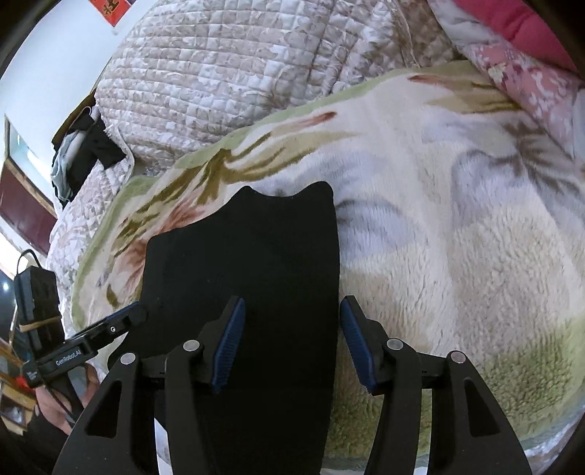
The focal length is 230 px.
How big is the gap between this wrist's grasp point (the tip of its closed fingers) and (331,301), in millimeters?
23

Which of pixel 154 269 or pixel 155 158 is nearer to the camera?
pixel 154 269

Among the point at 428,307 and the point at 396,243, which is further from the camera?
the point at 396,243

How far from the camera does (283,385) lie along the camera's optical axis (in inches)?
4.12

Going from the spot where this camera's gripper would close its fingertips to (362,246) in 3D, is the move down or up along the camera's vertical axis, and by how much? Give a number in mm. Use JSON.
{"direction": "up", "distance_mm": 35}

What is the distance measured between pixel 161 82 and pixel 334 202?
1.827 ft

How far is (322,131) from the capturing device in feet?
0.810

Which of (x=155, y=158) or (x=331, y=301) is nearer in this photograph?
(x=331, y=301)

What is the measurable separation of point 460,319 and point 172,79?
65.1 cm

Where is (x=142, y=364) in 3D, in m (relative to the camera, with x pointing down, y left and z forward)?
(0.048, 0.059, 0.065)

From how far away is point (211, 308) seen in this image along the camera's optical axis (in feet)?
0.500

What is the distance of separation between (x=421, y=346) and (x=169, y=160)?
2.217 feet

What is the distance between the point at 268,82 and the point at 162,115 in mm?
303

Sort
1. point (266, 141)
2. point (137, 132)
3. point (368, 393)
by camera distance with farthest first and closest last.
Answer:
point (137, 132) → point (266, 141) → point (368, 393)

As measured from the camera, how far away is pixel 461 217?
0.111 meters

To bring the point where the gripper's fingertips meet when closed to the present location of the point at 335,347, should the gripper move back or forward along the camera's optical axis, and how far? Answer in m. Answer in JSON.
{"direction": "back", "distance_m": 0.019}

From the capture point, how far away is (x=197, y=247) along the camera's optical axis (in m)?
0.199

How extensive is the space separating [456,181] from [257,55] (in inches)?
16.66

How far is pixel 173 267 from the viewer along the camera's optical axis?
7.82 inches

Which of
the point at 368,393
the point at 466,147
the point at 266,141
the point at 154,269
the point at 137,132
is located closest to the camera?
the point at 368,393

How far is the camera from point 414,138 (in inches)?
6.65

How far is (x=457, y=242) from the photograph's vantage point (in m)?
0.110

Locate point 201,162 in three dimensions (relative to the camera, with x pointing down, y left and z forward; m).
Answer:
(-0.174, 0.191, 0.429)

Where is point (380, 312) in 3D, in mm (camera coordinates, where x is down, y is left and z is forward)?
(37, -49, 113)

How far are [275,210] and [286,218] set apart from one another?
16mm

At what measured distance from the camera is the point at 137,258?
34.9cm

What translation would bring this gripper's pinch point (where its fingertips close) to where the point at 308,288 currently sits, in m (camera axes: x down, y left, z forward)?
(-0.011, -0.009, 0.002)
